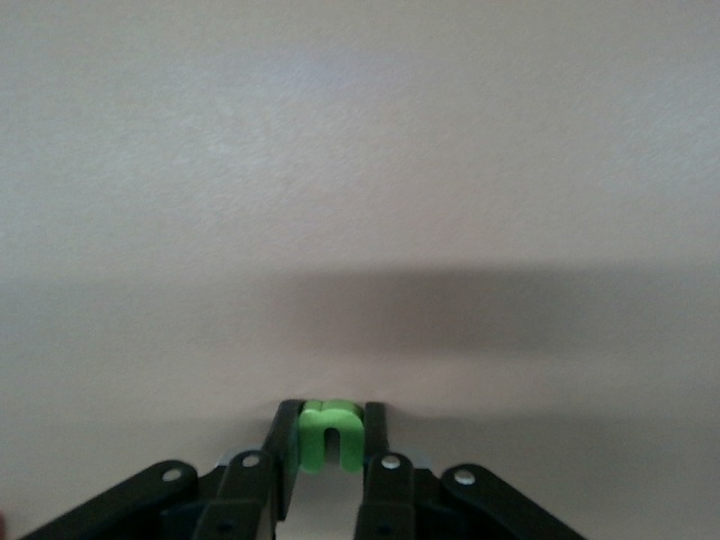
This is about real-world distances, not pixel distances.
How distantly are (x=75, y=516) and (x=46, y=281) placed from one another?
0.093 metres

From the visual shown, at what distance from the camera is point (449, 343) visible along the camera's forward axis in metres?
0.155

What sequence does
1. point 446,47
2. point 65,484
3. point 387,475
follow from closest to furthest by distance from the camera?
point 387,475
point 446,47
point 65,484

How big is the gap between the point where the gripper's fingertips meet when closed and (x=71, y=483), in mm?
103

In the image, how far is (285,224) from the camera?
15.3 cm

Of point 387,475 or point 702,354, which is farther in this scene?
point 702,354

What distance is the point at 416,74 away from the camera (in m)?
0.146

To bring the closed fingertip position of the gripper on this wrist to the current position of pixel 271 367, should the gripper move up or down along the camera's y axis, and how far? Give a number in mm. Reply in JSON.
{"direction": "up", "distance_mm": 25}

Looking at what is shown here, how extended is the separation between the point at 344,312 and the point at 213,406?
61 millimetres

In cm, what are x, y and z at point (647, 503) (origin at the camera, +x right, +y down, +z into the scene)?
(10.6, 8.6, 16.0)

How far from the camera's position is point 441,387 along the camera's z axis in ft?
0.516

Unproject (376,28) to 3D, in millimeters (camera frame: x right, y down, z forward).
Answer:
(4, -81, 145)

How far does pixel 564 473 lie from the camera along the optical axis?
160 millimetres

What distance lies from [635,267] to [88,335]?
198 millimetres

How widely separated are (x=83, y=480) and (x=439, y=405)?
0.453 ft

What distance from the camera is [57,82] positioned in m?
0.149

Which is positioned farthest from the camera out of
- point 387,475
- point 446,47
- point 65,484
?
point 65,484

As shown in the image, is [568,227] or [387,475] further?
[568,227]

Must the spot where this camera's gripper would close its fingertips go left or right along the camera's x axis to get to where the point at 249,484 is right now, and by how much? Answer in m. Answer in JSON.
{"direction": "left", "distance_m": 0.018}

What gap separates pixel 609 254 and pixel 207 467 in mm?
165

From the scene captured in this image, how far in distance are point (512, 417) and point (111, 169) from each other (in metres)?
0.169

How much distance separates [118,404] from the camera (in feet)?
0.528

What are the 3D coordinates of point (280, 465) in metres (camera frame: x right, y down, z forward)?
(-0.024, 0.056, 0.125)

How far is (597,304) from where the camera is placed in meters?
0.153

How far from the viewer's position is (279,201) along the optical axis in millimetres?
152

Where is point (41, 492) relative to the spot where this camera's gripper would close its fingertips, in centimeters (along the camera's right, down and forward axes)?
(-11.2, 2.5, 0.2)

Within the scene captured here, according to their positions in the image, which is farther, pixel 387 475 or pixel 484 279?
pixel 484 279
